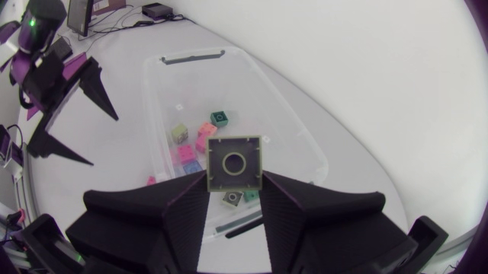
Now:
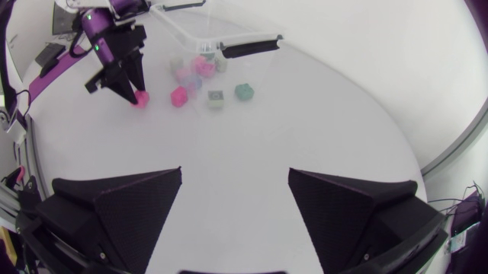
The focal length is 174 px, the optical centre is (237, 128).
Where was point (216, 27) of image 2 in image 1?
[235, 89]
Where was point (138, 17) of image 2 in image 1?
[155, 26]
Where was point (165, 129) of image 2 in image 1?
hidden
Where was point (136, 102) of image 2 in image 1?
hidden
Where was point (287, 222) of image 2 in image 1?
out of view
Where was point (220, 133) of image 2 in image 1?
[217, 242]
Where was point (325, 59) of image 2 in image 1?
[356, 130]
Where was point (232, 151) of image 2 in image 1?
[225, 263]
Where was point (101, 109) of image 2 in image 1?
[94, 173]
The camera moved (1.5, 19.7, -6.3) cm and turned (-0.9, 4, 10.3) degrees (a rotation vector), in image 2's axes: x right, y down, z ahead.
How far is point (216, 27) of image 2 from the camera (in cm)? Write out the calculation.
Same point in image 1: (235, 89)
Lens distortion: too large to triangulate
Depth by eye ~ 41.7 cm
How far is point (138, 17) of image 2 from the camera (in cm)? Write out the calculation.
Same point in image 1: (155, 26)
Lens distortion: too large to triangulate
Depth by eye ~ 71.7 cm
